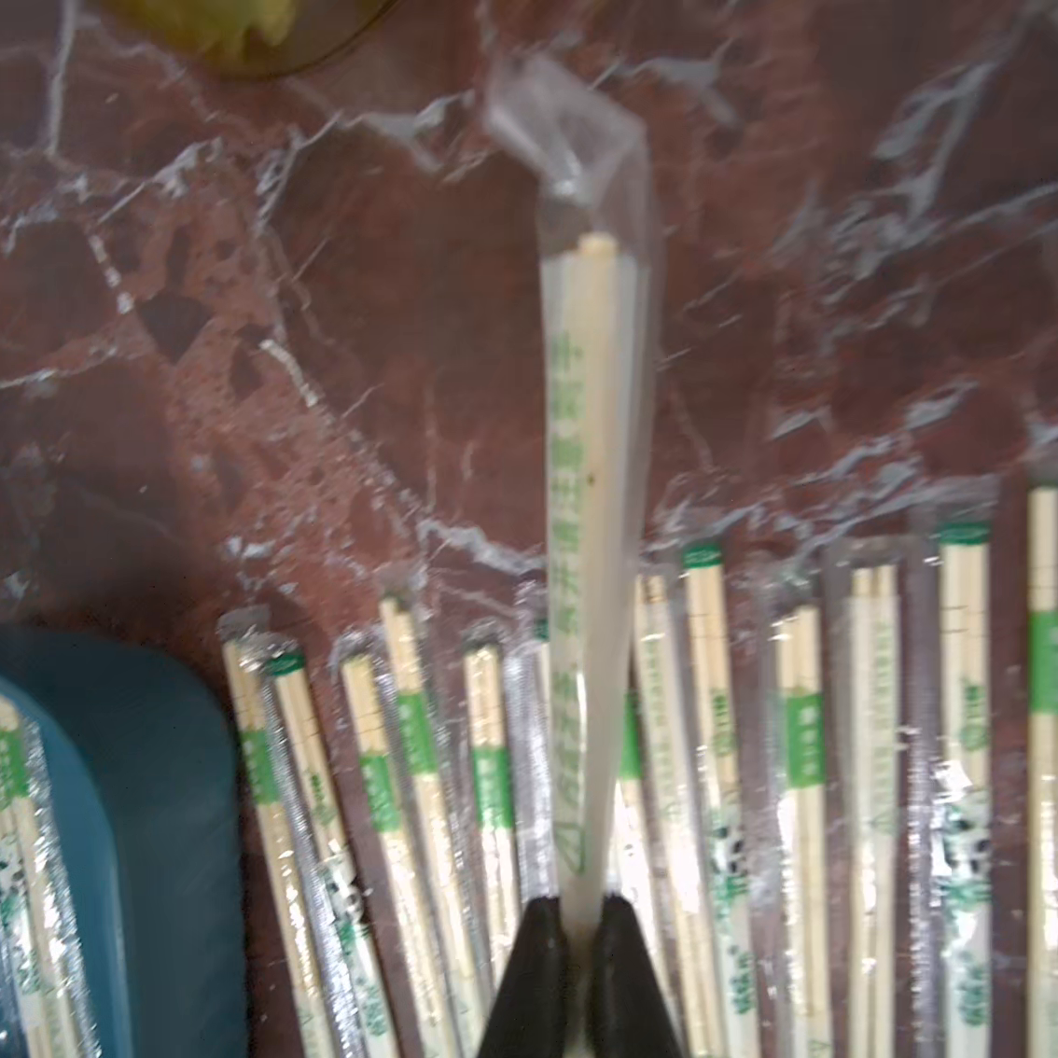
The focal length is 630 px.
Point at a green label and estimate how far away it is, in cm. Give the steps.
Location: (801, 705)
Edges: (801, 694), (807, 786)
Span in pixels = sqrt((807 - 801)^2 + (786 - 694)^2) = 92 px
Real span: about 2.7 cm
Depth = focal length * real span / span in pixels = 630 * 2.7 / 92 = 18.5 cm
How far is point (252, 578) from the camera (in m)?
0.229
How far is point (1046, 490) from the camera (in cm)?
16.6
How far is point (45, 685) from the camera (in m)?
0.188
